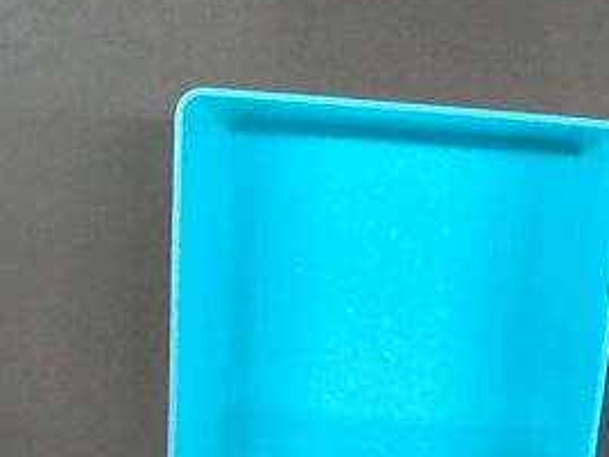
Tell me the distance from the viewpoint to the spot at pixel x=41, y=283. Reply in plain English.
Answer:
Along the camera's viewing axis, the spot at pixel x=41, y=283 is 60.1 centimeters out.
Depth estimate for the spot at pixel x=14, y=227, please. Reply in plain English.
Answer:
The depth of the spot at pixel x=14, y=227 is 59.9 centimeters.
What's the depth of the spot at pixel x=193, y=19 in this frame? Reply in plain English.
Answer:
The distance between the lens and the spot at pixel x=193, y=19 is 57.1 centimeters.
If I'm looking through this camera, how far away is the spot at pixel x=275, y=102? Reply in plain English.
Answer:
The spot at pixel x=275, y=102 sits 48.5 centimeters from the camera.
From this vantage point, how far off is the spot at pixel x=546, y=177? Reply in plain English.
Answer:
From the lens, the spot at pixel x=546, y=177 is about 55.3 centimeters away.
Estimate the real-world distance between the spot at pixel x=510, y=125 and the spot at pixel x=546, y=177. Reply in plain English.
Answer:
The distance separating the spot at pixel x=510, y=125 and the spot at pixel x=546, y=177 is roughly 8.4 centimeters.
